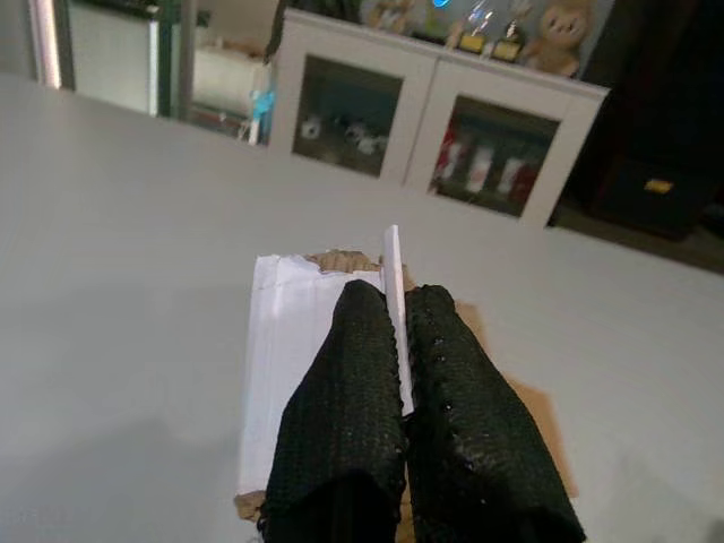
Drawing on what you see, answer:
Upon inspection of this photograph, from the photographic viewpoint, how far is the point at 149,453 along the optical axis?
195 mm

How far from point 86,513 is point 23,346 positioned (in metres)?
0.11

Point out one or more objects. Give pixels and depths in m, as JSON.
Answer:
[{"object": "small white cardboard scrap", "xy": [298, 341], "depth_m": 0.128}]

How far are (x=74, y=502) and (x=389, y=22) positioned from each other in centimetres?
129.6

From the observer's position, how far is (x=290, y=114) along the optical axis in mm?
1053

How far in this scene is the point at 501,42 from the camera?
1.22 metres

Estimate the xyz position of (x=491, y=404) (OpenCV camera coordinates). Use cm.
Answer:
(1.8, 1.9, 6.4)

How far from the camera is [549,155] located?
103.8cm

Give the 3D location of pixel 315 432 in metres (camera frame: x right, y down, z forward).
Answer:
(-0.006, 0.022, 0.061)

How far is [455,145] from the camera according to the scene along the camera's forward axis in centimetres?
105.8

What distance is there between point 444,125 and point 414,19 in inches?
14.98

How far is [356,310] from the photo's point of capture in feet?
0.28

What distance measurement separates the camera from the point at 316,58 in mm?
1006

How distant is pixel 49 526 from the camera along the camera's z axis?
16.4 cm

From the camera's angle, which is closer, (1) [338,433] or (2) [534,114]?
(1) [338,433]

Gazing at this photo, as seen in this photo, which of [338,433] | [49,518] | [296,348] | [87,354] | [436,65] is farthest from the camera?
[436,65]

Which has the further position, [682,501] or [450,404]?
[682,501]

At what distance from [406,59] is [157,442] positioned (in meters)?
0.96
